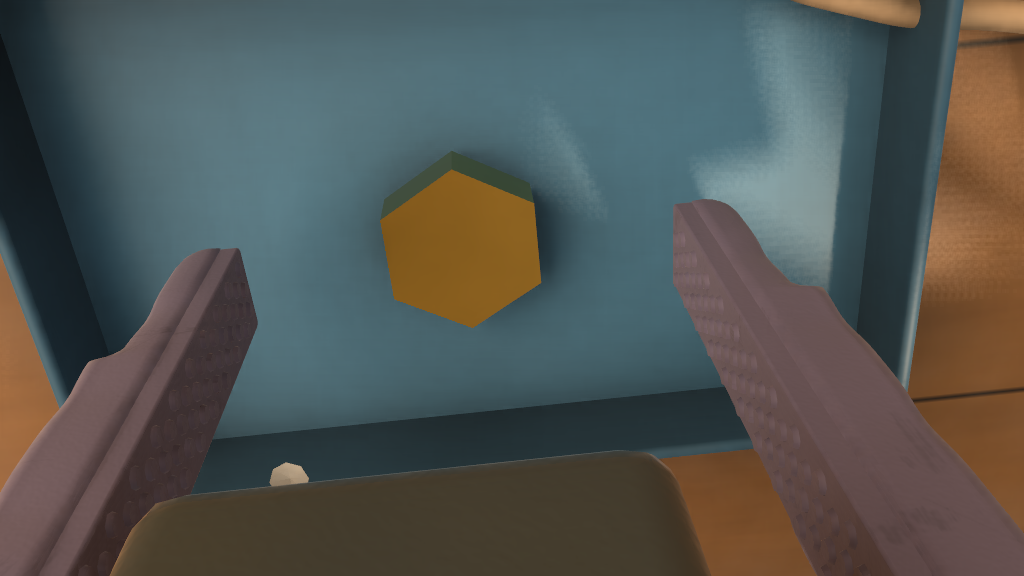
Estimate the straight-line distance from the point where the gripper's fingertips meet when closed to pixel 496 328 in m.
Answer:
0.038

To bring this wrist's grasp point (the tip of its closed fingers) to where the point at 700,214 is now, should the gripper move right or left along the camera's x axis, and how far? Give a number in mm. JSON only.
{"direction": "right", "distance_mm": 44}

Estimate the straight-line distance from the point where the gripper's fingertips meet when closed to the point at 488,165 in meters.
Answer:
0.028

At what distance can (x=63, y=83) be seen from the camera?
0.567 feet

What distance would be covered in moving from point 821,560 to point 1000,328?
144 mm

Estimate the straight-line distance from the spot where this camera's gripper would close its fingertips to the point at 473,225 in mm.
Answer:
13

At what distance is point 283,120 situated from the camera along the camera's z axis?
17.9cm

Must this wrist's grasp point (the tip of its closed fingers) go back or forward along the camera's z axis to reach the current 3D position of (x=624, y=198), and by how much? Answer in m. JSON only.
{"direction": "forward", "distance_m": 0.023}

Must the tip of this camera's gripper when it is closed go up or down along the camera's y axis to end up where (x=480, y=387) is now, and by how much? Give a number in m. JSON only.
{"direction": "down", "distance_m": 0.028}

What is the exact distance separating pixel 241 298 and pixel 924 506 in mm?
119

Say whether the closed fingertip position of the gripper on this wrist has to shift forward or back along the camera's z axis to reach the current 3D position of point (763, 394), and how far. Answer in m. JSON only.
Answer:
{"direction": "back", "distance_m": 0.051}

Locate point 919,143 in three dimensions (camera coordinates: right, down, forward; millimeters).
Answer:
(79, -28, 170)

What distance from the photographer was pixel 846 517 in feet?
0.304

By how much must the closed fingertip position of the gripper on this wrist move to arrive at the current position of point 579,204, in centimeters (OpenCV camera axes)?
(2.4, -1.4, 2.3)

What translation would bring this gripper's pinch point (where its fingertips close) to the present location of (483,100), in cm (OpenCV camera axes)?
(0.4, -3.4, 1.1)

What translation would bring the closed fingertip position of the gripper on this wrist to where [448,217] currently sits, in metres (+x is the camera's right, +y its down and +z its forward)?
(-0.003, -0.010, 0.009)

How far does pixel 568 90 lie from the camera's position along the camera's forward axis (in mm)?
179

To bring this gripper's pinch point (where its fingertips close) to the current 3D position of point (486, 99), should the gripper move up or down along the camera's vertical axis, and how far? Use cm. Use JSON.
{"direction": "up", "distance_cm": 3.4}

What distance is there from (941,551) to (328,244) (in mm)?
140

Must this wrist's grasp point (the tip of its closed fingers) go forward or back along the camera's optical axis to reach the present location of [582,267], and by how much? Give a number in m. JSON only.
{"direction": "forward", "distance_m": 0.029}
